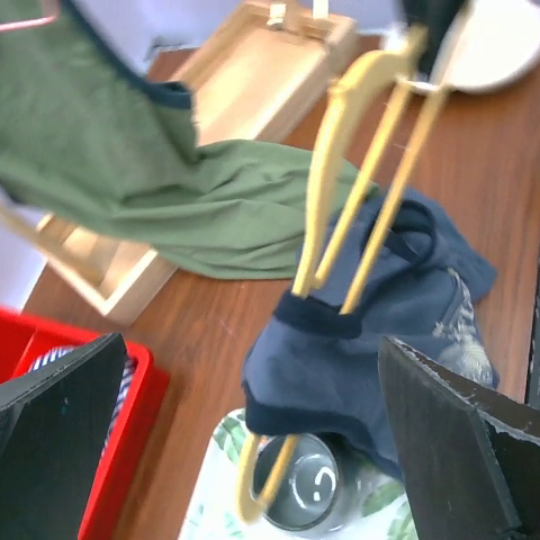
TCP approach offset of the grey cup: 4.7 centimeters
